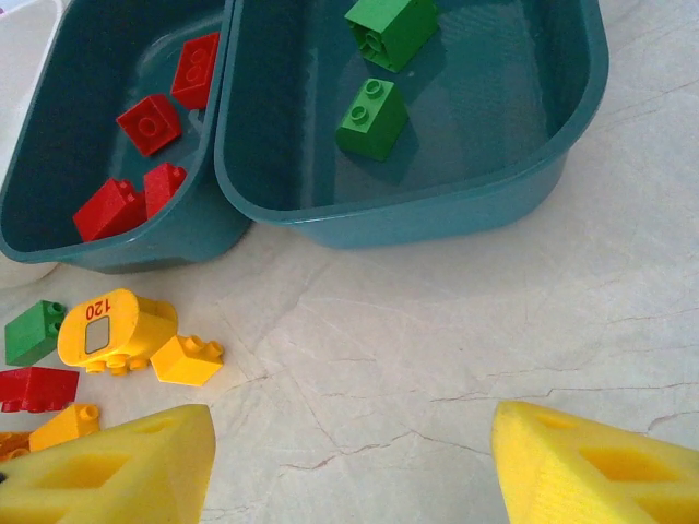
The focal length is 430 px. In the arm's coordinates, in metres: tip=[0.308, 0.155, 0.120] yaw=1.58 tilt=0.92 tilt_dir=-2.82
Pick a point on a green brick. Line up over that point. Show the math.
Green brick: at (33, 332)
Going straight down, the gripper lands at: (444, 434)
Offset right in the image: about -0.269 m
Offset up in the image: about 0.068 m
Image right, in the arm's axes = (cos(yaw), sin(yaw)) = (cos(1.58), sin(1.58)) = (-0.009, 1.000)
Image up, in the arm's axes = (-sin(yaw), cos(yaw)) = (-1.000, -0.009)
Move = offset right * image right + offset up * image up = -0.269 * (-0.009, 1.000) + 0.068 * (-1.000, -0.009) = (-0.066, -0.270) m
Goal = tip + move = (0.308, 0.155) + (-0.066, -0.270) = (0.242, -0.115) m
Distance to move = sqrt((-0.066)^2 + (-0.270)^2) = 0.278 m
Lined up already (within 0.02 m)? 0.278 >= 0.02, so no
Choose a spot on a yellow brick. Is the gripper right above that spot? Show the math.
Yellow brick: at (79, 420)
Going straight down, the gripper lands at: (444, 434)
Offset right in the image: about -0.210 m
Offset up in the image: about 0.010 m
Image right, in the arm's axes = (cos(yaw), sin(yaw)) = (cos(1.58), sin(1.58)) = (-0.009, 1.000)
Image up, in the arm's axes = (-sin(yaw), cos(yaw)) = (-1.000, -0.009)
Move = offset right * image right + offset up * image up = -0.210 * (-0.009, 1.000) + 0.010 * (-1.000, -0.009) = (-0.008, -0.210) m
Goal = tip + move = (0.308, 0.155) + (-0.008, -0.210) = (0.300, -0.055) m
Distance to move = sqrt((-0.008)^2 + (-0.210)^2) = 0.210 m
Lined up (within 0.02 m)? 0.210 >= 0.02, so no
